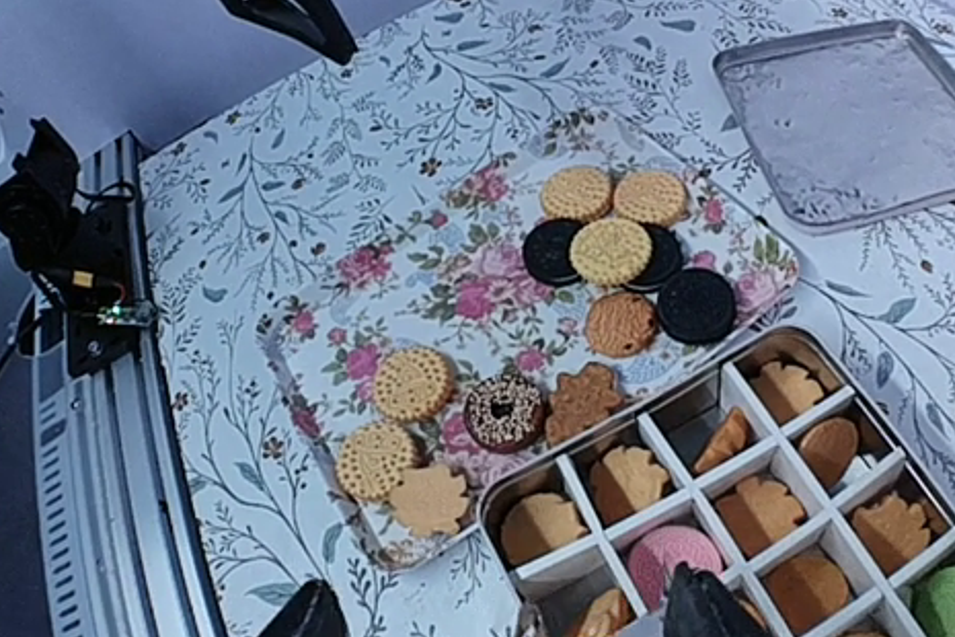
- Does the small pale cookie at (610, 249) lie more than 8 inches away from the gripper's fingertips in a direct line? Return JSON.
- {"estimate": true}
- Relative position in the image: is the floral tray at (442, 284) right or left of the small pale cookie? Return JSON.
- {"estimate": "left"}
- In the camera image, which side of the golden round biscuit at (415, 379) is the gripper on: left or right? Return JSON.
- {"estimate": "right"}
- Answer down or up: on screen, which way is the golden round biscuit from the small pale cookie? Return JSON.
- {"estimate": "down"}
